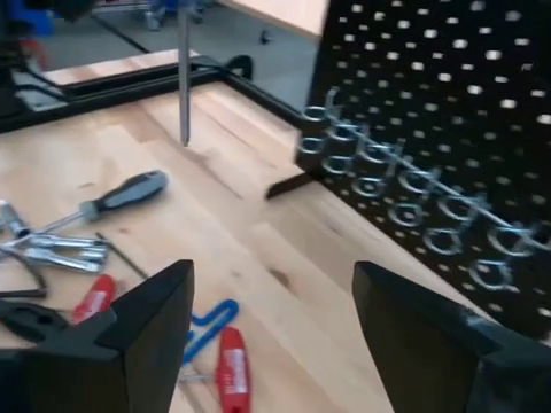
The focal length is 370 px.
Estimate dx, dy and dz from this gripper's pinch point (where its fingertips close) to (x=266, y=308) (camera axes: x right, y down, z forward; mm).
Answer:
(-9, 73, 229)

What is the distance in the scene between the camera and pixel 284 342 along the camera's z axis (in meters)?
0.315

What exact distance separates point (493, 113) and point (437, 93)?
4.5cm

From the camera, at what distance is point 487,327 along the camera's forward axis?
0.232ft

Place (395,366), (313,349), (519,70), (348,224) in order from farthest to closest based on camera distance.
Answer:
(348,224)
(313,349)
(519,70)
(395,366)

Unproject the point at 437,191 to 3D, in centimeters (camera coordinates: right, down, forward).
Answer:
(14.2, -1.4, 34.1)

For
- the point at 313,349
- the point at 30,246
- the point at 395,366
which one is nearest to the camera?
the point at 395,366

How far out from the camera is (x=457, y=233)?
338mm

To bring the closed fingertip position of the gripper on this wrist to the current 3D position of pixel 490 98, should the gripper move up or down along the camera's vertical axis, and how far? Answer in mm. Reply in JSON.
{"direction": "up", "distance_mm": 99}

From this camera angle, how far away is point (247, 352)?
0.303 metres

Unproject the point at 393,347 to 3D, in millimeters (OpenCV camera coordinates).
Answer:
(26, 32, 86)

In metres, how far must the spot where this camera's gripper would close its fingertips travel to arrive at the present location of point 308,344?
0.231

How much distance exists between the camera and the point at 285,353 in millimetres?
307

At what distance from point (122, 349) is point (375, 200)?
36.7 cm

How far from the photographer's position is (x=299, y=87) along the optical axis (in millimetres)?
2681

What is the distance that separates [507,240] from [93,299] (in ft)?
1.117

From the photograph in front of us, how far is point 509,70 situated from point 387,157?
119 mm

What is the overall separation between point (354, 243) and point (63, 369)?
1.295 feet

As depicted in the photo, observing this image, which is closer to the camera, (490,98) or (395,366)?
(395,366)

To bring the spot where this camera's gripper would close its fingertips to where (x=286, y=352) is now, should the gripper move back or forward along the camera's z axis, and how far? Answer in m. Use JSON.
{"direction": "forward", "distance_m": 0.199}

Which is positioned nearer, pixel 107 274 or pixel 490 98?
pixel 490 98

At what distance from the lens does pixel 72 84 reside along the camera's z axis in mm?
580

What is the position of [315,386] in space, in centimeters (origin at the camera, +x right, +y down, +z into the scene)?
(3.0, 14.0, 29.2)

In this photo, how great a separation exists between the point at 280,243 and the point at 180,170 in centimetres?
17.3

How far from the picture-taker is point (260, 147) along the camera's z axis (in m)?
0.544

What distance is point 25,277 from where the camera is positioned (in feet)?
1.058

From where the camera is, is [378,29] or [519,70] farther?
[378,29]
